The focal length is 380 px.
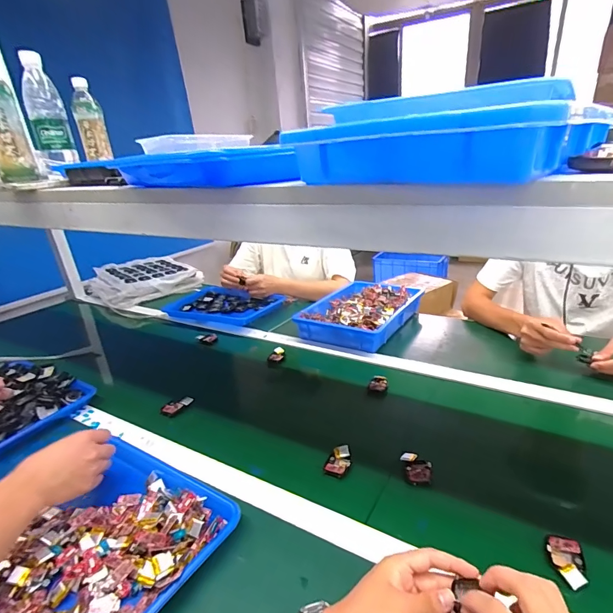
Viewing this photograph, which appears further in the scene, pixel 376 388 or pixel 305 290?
pixel 305 290

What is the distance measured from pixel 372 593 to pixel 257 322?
32.78 inches

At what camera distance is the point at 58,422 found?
0.73 meters

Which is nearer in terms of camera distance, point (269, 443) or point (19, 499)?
point (19, 499)

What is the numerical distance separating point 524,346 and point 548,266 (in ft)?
0.89

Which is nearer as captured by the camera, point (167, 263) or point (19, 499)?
point (19, 499)

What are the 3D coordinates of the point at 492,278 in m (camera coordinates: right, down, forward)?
(0.497, -0.071, 0.996)

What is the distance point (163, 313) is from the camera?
1.18 metres

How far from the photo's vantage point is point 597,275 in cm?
86.4

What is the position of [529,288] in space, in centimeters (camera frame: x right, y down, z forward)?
(60.1, -4.5, 100.0)

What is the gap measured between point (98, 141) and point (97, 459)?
2.471 ft

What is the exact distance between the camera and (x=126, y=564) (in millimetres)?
428

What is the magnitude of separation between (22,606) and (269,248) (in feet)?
3.58

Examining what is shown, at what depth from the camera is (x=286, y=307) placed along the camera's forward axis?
1.21m

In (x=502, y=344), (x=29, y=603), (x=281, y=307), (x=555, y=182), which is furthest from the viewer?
(x=281, y=307)

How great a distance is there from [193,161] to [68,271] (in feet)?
4.15

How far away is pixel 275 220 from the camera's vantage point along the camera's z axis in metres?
0.37

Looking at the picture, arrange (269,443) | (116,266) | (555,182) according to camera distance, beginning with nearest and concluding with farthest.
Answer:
(555,182), (269,443), (116,266)

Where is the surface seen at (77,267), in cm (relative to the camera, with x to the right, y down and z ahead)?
(-82.2, -13.3, 144.0)

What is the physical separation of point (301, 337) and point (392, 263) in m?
2.06

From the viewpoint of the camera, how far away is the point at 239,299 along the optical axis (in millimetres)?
1248

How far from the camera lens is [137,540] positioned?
1.439 ft

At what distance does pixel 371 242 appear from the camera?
330 millimetres
